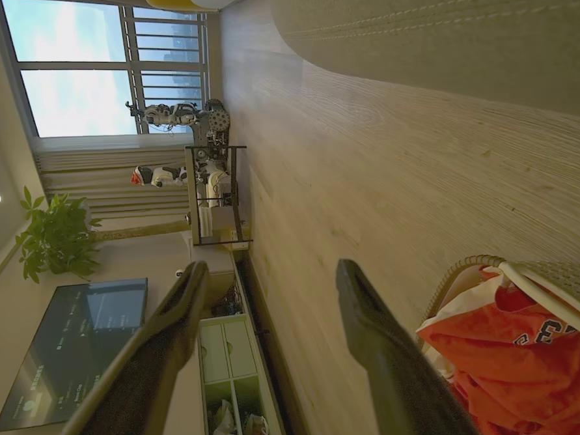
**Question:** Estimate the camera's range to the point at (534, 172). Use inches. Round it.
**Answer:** The point at (534, 172) sits about 18 in away.

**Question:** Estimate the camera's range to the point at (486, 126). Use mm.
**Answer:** Maybe 524 mm.

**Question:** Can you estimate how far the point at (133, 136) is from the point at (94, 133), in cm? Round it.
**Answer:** Estimated: 49 cm.

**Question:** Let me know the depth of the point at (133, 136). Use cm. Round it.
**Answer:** 376 cm or so.

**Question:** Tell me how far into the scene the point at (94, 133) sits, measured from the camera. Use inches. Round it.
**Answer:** 148 in or so.

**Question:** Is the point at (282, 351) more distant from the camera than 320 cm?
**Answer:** No.

